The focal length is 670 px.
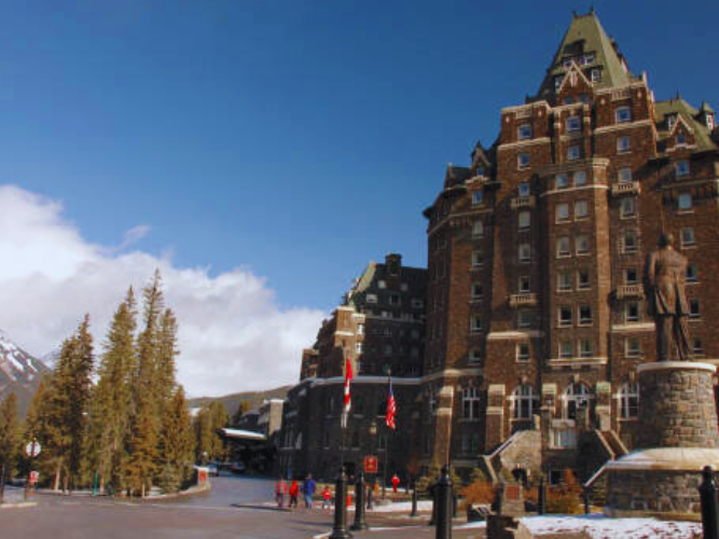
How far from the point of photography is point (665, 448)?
22.9 m

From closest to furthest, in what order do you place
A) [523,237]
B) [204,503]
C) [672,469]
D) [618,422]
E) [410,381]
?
1. [672,469]
2. [204,503]
3. [618,422]
4. [523,237]
5. [410,381]

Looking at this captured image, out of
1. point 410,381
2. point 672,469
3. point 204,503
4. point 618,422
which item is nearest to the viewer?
point 672,469

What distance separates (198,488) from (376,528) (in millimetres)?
29370

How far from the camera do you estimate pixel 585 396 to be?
5279 cm

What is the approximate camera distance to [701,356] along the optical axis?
50821 millimetres

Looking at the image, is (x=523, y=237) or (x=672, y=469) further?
(x=523, y=237)

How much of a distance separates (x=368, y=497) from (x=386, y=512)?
339 centimetres

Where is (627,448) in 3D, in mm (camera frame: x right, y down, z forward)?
(19439, 12999, 48921)

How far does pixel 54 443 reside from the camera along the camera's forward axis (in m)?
50.7

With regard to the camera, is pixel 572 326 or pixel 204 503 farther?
pixel 572 326

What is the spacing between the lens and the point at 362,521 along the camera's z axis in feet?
71.3

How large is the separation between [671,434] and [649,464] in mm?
1589

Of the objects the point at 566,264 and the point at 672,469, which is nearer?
the point at 672,469

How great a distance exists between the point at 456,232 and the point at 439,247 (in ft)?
14.0

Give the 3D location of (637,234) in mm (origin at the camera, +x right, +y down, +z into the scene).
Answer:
(22655, -2852, 55028)

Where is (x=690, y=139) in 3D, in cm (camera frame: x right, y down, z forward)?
(2736, -1074, 5586)

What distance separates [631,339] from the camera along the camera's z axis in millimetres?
52584

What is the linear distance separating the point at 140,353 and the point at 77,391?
6856 millimetres

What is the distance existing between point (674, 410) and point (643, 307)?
32.0 meters

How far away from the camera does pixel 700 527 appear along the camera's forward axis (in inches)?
727

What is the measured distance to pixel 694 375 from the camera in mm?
23500

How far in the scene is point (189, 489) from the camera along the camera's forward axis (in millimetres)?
48763
